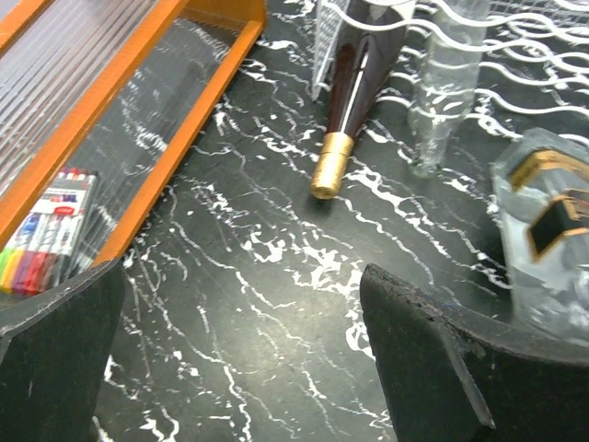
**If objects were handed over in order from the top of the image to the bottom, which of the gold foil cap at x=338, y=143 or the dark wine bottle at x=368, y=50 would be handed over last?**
the gold foil cap

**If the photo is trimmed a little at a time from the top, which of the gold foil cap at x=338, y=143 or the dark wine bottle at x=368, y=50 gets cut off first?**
the dark wine bottle

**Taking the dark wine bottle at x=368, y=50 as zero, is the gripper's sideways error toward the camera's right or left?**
left

